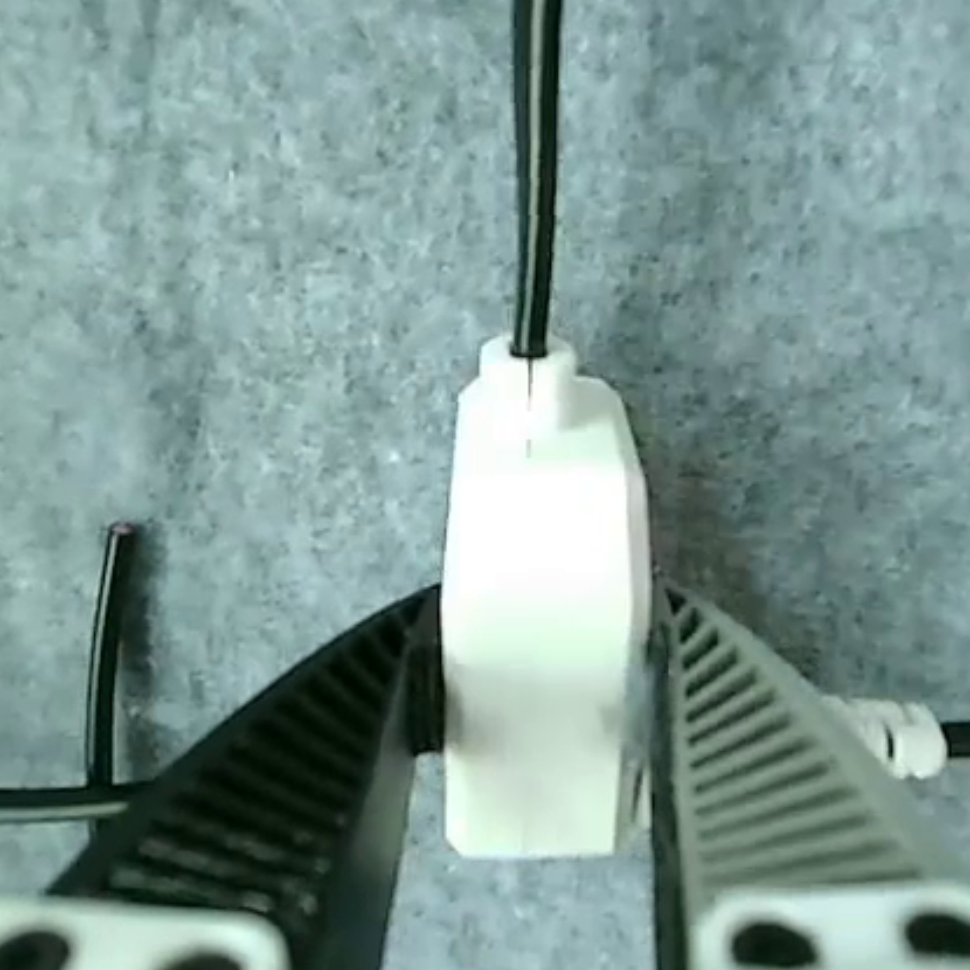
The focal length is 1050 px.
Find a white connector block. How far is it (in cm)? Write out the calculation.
Pixel: (534, 548)
Endpoints: (546, 356), (546, 856)
Span in pixels = 856 − 356 = 500 px
Actual span ≈ 5.7 cm
Depth = focal length × actual span ÷ span in pixels = 1050 × 5.7 ÷ 500 = 12.0 cm
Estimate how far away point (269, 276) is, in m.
0.124
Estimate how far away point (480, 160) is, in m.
0.116
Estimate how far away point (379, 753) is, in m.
0.099
